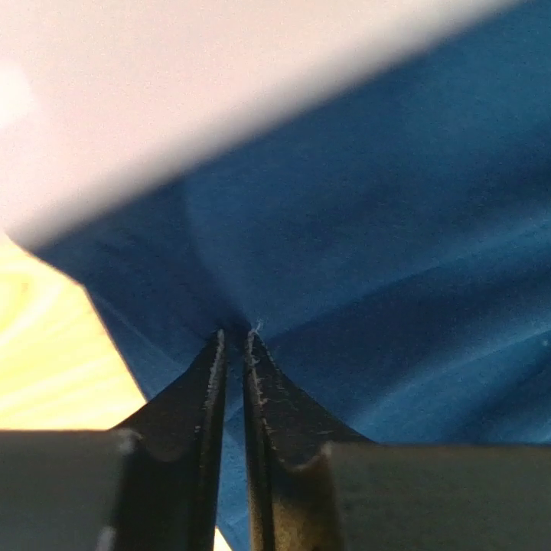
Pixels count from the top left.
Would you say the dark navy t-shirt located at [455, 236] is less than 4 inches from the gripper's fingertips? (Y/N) Y.
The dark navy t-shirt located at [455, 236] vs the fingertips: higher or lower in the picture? Higher.
